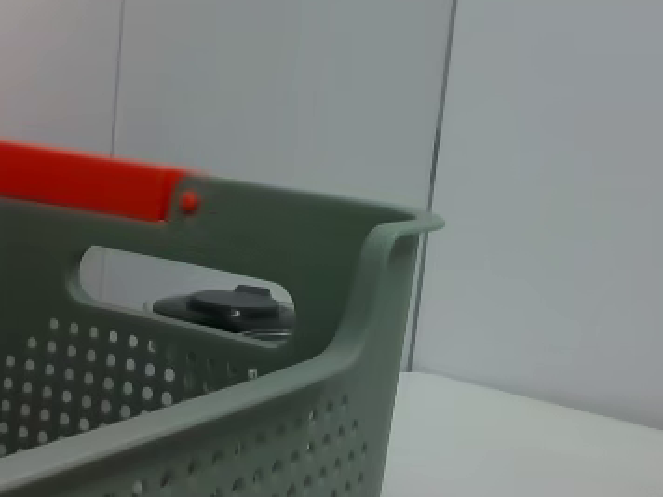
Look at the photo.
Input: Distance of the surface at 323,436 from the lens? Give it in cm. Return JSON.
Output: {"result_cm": 33.5}
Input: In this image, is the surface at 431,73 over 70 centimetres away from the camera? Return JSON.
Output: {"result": true}
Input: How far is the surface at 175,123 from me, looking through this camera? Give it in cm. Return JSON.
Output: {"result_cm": 63.9}
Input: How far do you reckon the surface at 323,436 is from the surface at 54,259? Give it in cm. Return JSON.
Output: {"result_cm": 19.8}
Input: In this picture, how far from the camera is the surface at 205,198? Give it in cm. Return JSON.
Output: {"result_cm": 45.5}
